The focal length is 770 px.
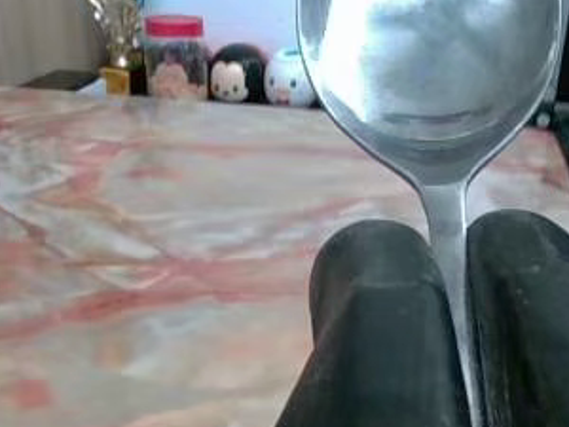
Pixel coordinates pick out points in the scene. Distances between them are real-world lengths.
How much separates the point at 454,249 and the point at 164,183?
1.619 ft

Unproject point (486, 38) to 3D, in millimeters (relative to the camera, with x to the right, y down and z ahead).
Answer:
(30, -26, 114)

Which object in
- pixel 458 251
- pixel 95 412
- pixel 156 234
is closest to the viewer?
pixel 458 251

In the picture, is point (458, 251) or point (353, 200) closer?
point (458, 251)

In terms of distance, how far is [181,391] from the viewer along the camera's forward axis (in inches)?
13.10

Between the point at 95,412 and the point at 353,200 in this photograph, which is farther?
the point at 353,200

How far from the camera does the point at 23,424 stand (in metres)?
0.31

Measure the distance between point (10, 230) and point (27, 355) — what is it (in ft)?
0.52

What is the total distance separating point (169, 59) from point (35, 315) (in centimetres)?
104.1

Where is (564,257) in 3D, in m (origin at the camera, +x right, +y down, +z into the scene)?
(0.032, 0.005, 0.084)

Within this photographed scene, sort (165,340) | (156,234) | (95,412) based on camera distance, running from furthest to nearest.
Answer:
(156,234), (165,340), (95,412)

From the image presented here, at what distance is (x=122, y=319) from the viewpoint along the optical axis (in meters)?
0.39

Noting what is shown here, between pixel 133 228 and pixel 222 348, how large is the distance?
0.16 metres

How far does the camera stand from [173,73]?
139.7 cm

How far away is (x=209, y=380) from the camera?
0.34 metres

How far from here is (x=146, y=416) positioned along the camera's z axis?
31.6 cm

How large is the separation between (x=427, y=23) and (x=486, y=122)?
0.02 metres

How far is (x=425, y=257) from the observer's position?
90 millimetres

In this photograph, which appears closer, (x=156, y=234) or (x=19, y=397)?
(x=19, y=397)

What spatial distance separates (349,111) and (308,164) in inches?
20.52

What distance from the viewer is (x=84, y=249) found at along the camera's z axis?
18.72 inches

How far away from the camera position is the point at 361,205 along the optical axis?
54.9 centimetres

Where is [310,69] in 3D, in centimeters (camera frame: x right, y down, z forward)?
(0.4, -2.2, 11.9)
